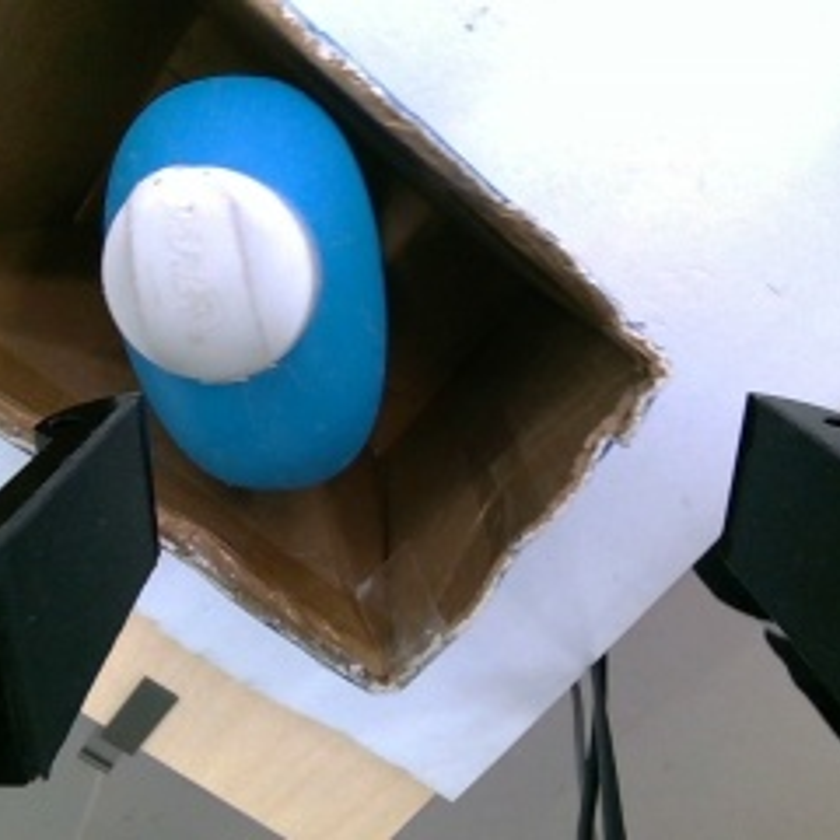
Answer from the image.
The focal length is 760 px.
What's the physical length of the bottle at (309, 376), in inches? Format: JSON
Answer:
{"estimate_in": 3.2}
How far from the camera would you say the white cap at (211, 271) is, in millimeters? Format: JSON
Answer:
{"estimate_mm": 108}
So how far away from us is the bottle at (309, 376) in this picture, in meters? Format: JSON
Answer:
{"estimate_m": 0.140}
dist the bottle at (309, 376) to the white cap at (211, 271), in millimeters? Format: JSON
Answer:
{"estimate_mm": 36}
